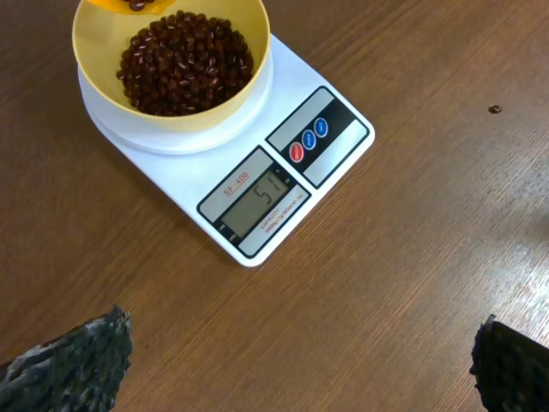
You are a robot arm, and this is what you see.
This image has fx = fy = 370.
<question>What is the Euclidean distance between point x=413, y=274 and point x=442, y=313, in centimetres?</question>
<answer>3.7 centimetres</answer>
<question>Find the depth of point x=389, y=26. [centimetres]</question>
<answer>33.9 centimetres</answer>
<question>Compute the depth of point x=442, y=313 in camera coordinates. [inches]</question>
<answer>11.0 inches</answer>
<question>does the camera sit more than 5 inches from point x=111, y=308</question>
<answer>yes</answer>
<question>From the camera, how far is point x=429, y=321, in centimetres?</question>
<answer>27.8 centimetres</answer>
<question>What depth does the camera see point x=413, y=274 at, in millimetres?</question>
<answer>287 millimetres</answer>
